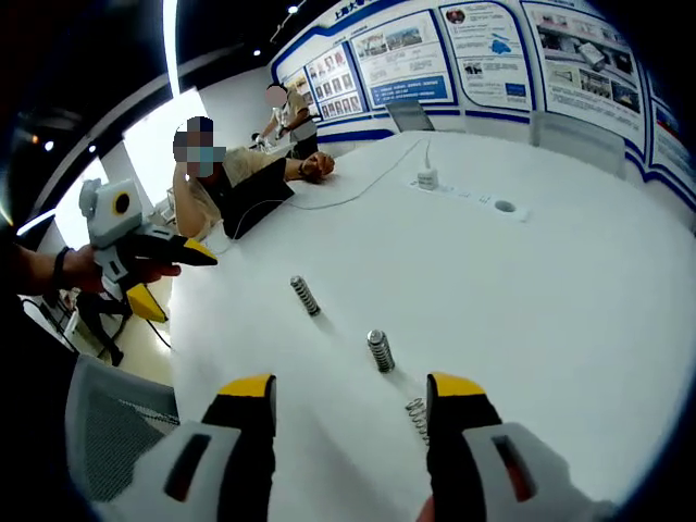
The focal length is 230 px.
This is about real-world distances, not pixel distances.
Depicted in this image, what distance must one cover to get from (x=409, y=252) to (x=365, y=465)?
25.9 cm

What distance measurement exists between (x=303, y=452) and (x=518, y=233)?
1.242ft

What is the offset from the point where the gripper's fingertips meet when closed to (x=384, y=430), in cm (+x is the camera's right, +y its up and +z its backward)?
(2.2, -6.9, -2.8)

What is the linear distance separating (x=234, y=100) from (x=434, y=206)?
15.591 ft

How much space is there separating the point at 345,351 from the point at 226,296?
0.810ft

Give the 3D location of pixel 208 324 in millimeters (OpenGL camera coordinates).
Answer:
(-231, -87, -308)

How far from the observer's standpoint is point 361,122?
8.417 ft

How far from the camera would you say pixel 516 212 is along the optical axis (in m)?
0.31

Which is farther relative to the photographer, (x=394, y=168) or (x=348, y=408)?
(x=394, y=168)

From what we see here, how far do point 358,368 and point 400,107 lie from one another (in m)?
2.02

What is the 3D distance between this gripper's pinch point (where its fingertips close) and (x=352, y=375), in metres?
0.08

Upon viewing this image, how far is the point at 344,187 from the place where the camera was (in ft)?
1.82

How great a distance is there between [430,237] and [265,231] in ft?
1.18

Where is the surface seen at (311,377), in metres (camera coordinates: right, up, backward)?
(-0.040, -0.107, -0.207)

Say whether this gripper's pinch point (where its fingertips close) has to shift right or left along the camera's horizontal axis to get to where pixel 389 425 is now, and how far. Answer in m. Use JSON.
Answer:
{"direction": "right", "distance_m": 0.027}

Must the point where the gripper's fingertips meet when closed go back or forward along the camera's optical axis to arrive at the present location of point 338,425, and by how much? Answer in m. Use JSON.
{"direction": "forward", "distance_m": 0.039}

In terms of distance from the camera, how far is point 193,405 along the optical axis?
201mm

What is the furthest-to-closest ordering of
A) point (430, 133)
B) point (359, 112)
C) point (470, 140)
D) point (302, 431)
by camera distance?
1. point (359, 112)
2. point (430, 133)
3. point (470, 140)
4. point (302, 431)

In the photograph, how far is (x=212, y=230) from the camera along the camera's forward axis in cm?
64.8

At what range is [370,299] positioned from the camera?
0.868 ft

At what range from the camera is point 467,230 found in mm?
308

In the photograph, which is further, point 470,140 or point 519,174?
point 470,140

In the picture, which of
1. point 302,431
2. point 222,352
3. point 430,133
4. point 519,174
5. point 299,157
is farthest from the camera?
point 299,157

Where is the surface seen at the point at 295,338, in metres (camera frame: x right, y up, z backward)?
(-0.065, -0.079, -0.249)

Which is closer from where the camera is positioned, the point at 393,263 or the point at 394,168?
the point at 393,263

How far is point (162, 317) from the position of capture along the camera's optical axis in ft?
0.52

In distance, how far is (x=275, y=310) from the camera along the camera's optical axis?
0.961ft
